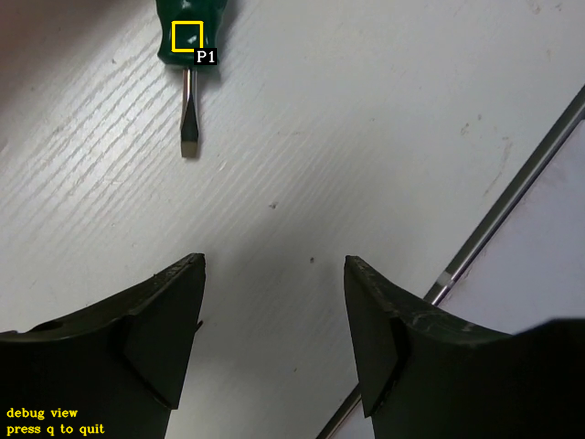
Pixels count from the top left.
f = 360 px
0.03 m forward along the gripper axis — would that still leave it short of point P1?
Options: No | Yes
Yes
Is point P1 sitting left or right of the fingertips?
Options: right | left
left
